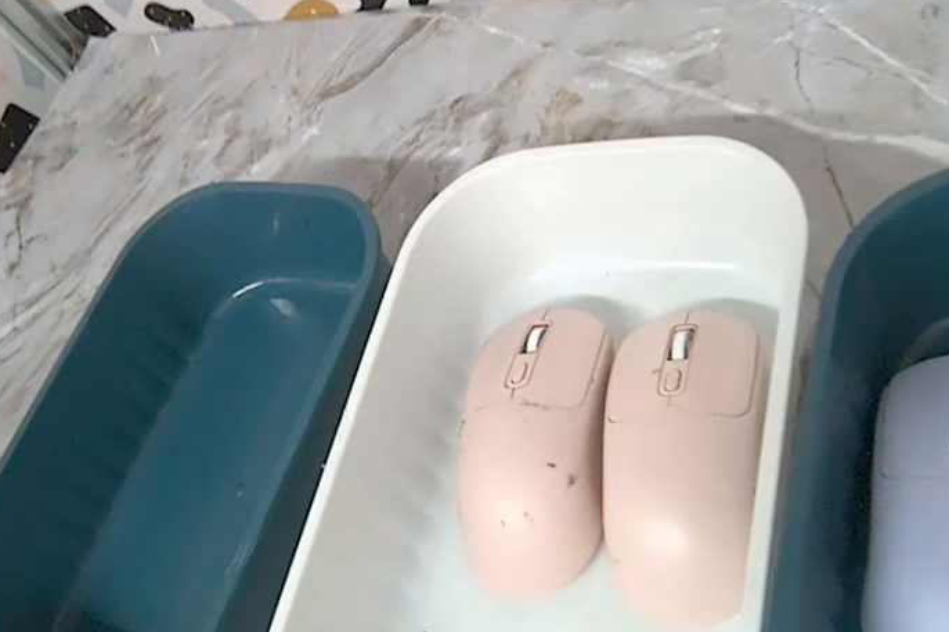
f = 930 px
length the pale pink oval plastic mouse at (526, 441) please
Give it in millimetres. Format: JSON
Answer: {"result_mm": 104}
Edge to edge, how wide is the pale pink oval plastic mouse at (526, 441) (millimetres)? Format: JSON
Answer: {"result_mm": 54}
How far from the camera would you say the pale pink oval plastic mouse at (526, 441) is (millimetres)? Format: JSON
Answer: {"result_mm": 344}
